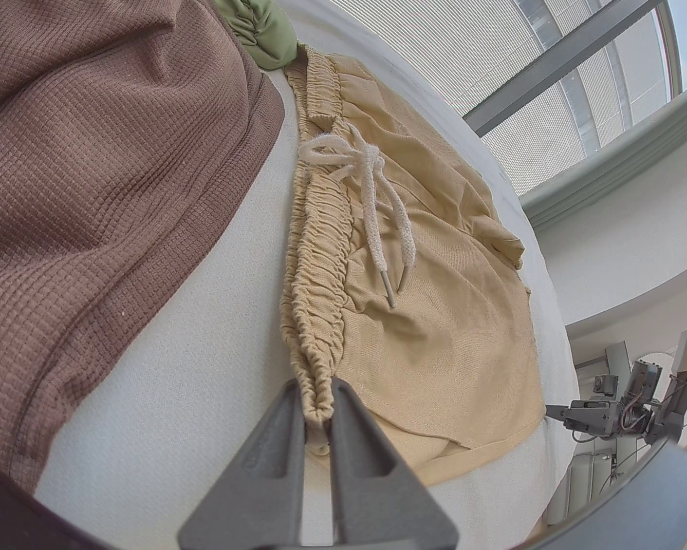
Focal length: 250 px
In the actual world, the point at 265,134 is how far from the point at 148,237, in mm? 100mm
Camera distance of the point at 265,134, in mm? 133mm
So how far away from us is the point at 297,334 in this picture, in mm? 95mm
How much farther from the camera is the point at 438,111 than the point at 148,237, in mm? 561mm
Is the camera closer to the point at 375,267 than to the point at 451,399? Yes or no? yes
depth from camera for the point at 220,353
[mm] 89mm
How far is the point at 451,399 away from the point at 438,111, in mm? 757mm
